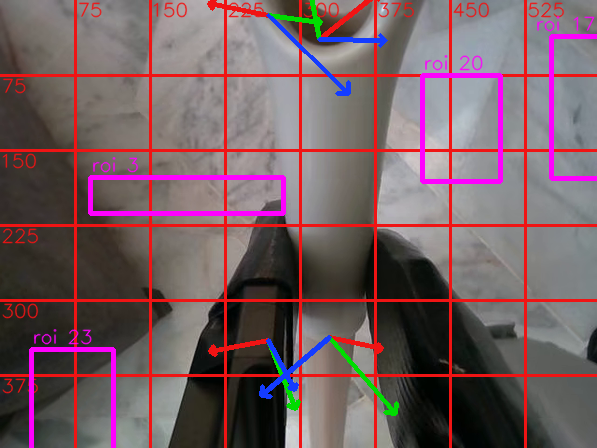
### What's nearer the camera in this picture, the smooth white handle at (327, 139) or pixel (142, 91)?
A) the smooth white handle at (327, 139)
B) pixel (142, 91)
A

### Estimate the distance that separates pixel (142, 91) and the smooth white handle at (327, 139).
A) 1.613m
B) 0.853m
B

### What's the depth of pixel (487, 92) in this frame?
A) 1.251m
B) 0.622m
B

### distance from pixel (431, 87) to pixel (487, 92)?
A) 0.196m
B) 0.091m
B

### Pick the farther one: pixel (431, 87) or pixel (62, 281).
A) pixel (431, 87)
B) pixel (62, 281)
A

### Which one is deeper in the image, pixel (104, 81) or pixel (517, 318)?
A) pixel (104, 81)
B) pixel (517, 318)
A

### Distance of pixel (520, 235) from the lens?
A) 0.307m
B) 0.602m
B

